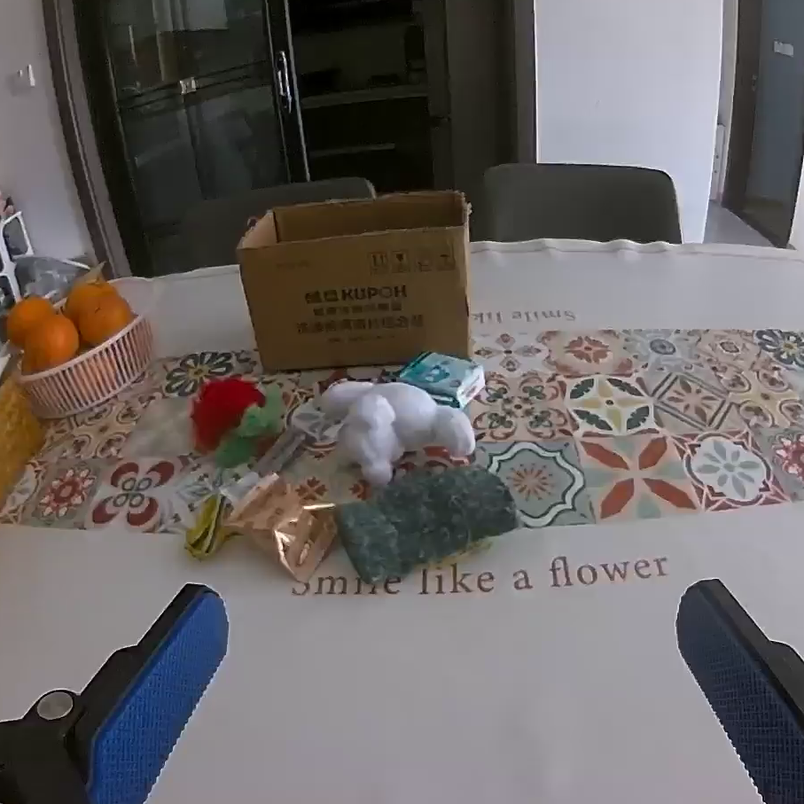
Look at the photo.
1. Turn this picture through a full turn: is the gold wrapper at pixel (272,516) then on the left or right of it?
left
2. Is it false that the cardboard box at pixel (346,284) is bigger than the dark green sponge cloth at pixel (425,516) in real life?
no
